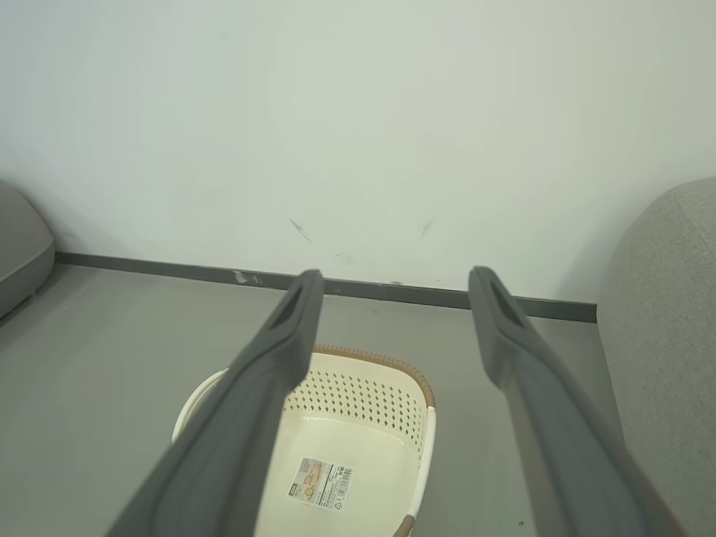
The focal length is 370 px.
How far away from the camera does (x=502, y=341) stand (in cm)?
8.0

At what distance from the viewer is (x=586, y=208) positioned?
533 mm

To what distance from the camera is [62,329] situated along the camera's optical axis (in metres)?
0.861

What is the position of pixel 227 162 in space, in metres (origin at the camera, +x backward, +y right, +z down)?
(-0.685, -0.240, -0.195)

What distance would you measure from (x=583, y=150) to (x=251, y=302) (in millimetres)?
708

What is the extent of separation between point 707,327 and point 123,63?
853 millimetres

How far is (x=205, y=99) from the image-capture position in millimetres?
612

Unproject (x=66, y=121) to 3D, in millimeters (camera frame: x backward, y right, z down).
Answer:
(-736, -582, -293)

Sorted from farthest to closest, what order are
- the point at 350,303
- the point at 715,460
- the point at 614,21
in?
the point at 350,303
the point at 614,21
the point at 715,460

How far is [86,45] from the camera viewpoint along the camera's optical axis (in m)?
0.612

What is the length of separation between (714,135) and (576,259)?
245mm

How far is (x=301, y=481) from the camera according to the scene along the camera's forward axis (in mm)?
523

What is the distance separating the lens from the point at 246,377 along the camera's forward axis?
0.073 m

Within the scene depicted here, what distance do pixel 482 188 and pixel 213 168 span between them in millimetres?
493

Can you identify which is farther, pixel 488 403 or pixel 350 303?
pixel 350 303

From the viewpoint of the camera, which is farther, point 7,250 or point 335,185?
point 7,250

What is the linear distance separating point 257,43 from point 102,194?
0.561m

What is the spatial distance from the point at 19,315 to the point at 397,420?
3.221 ft

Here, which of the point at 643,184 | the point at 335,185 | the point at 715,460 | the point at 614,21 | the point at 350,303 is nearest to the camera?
the point at 715,460

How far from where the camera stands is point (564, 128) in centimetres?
47.2

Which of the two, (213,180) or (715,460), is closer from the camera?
(715,460)

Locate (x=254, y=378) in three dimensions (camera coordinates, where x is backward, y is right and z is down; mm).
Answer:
(-73, -20, 22)

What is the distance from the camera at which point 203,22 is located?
20.94 inches
